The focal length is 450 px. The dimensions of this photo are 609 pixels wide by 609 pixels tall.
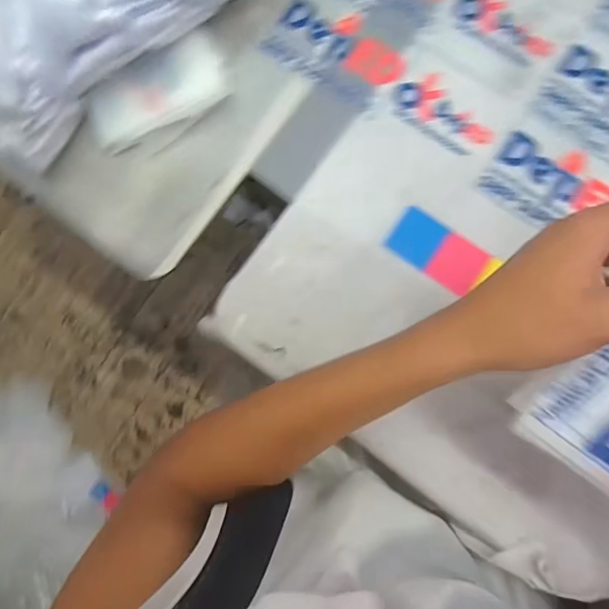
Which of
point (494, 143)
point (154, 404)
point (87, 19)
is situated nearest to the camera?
point (87, 19)

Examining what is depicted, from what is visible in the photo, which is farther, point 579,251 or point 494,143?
point 494,143

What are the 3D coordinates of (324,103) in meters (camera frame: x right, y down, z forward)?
(0.018, -0.186, 0.419)

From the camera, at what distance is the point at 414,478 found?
0.393m

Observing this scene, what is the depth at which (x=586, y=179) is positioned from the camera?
397 mm

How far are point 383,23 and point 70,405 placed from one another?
1.194m

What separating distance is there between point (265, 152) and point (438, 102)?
164mm

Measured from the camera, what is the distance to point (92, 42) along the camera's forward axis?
0.364 meters

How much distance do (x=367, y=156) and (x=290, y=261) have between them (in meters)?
0.118

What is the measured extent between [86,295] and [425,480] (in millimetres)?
1093

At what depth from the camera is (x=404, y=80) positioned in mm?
415

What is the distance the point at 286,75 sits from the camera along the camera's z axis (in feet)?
1.384

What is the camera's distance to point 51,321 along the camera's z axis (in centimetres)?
122.1

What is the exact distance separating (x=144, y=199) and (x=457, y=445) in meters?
0.360

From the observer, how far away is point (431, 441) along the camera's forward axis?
39.6 cm

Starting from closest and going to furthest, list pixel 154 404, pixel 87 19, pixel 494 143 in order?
pixel 87 19 → pixel 494 143 → pixel 154 404

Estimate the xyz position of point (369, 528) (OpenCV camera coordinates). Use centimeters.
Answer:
(4.7, 16.0, 32.3)

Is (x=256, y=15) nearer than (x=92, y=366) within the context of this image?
Yes

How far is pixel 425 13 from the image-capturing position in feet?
1.379

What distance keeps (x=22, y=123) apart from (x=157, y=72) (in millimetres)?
123

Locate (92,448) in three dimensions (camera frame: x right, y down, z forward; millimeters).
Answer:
(-562, 383, 1202)

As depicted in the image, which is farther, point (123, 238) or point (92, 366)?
point (92, 366)

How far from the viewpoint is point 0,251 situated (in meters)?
1.272
